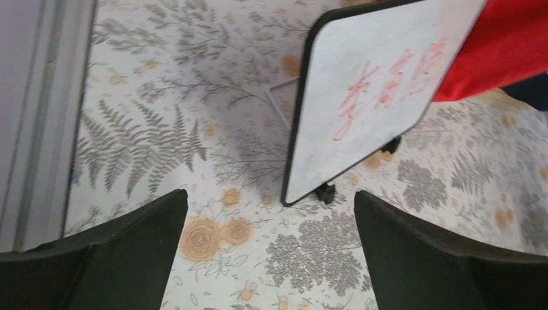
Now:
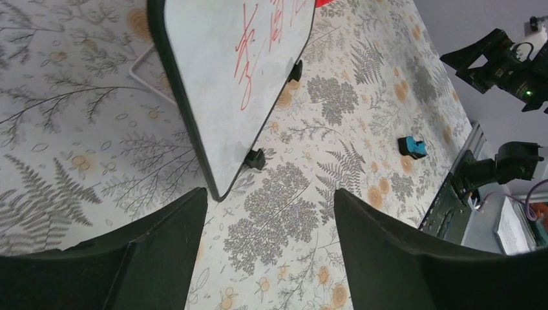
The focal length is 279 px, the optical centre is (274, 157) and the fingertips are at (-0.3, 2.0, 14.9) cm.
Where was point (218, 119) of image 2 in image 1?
[314, 133]
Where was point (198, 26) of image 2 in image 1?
[329, 56]
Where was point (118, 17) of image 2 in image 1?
[277, 55]
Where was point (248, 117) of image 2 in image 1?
[336, 151]
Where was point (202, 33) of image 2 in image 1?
[330, 62]
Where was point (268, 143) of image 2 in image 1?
[342, 190]
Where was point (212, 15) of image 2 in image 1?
[343, 56]
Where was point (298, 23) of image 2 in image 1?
[410, 104]
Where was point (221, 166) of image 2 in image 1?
[300, 174]
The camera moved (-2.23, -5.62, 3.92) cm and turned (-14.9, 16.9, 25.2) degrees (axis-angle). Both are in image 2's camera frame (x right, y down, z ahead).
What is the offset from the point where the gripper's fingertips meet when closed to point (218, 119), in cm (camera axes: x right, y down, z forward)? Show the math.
Same point in image 1: (314, 133)
Lens distortion: small
Corrected for the turn = (314, 133) rotated by (14.9, -16.9, -25.2) degrees = (201, 60)
Disparity in y = 60 - 119 = -59 px
Pixels from centre = 60 - 157 = -97 px
Depth = (focal length · move down - pixels from centre · move ahead) / disparity = (279 · (-5.62) - (-97) · 3.92) / (-59) = (-1567.98 - (-380.24)) / (-59) = -1187.74 / (-59) = 20.1 cm
Right of the camera = (x - centre x) · depth / focal length = (218 - 274) · 20.1 / 279 = -4.0 cm
Down from the camera = (y - centre y) · depth / focal length = (119 - 157) · 20.1 / 279 = -2.7 cm
From the fingertips = (right, down, depth) - fingertips = (-4.0, -2.7, 20.1) - (-0.3, 2.0, 14.9) = (-3.7, -4.7, 5.2) cm
If I closed now, would that point be between the fingertips? no
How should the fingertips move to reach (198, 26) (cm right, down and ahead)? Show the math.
Same point in image 1: (329, 56)
Lens distortion: small
Corrected for the turn = (329, 56) rotated by (14.9, -16.9, -25.2) degrees = (176, -34)
Disparity in y = -34 - 26 = -60 px
Pixels from centre = -34 - 157 = -191 px
Depth = (focal length · move down - pixels from centre · move ahead) / disparity = (279 · (-5.62) - (-191) · 3.92) / (-60) = (-1567.98 - (-748.72)) / (-60) = -819.26 / (-60) = 13.7 cm
Right of the camera = (x - centre x) · depth / focal length = (198 - 274) · 13.7 / 279 = -3.7 cm
Down from the camera = (y - centre y) · depth / focal length = (26 - 157) · 13.7 / 279 = -6.4 cm
From the fingertips = (right, down, depth) - fingertips = (-3.7, -6.4, 13.7) - (-0.3, 2.0, 14.9) = (-3.4, -8.4, -1.2) cm
If I closed now, would that point be between the fingertips? no
